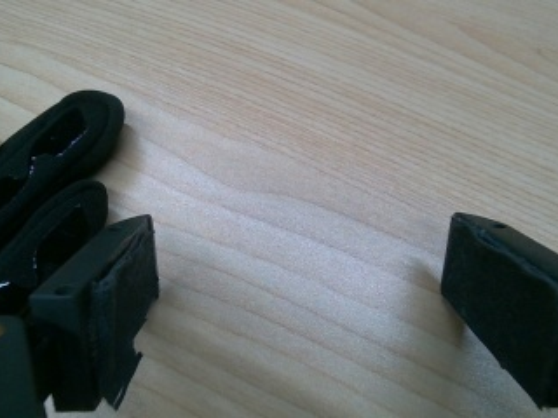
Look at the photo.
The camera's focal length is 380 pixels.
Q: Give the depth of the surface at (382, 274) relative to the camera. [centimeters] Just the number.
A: 10.9
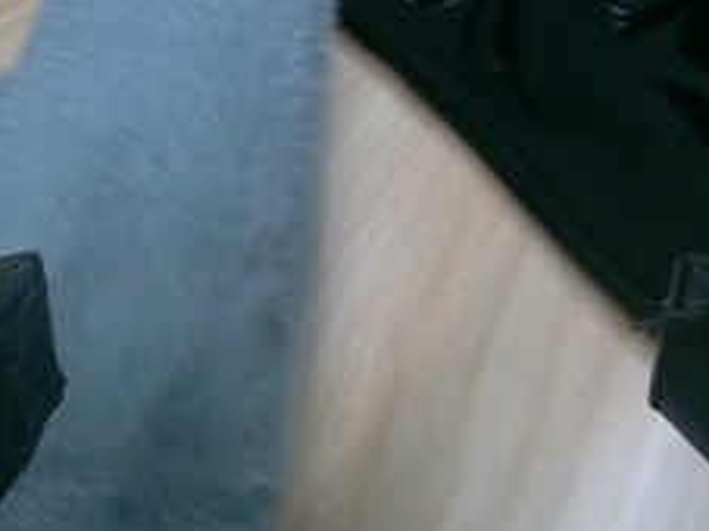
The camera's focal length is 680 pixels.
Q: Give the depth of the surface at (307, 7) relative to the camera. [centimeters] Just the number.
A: 19.4
